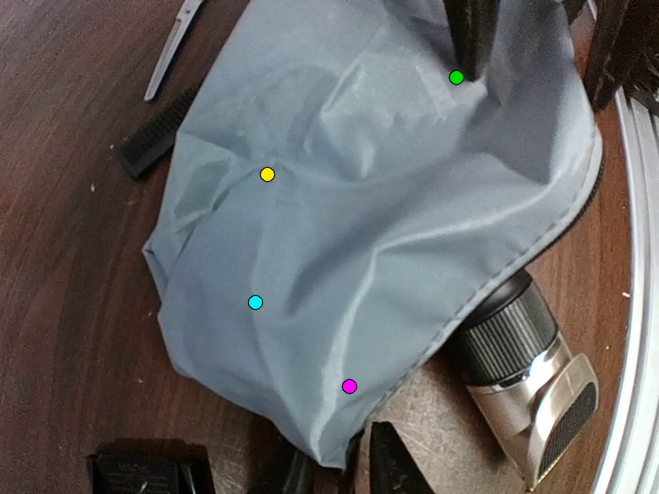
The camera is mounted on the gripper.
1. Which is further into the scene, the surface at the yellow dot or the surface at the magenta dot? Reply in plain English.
That would be the surface at the yellow dot.
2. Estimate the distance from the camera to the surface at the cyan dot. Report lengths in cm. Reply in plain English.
About 8.0 centimetres from the camera.
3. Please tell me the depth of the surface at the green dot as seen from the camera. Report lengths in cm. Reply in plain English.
It's roughly 8.4 centimetres from the lens.
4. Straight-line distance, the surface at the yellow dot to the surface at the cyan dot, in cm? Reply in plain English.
Around 3.6 centimetres, point to point.
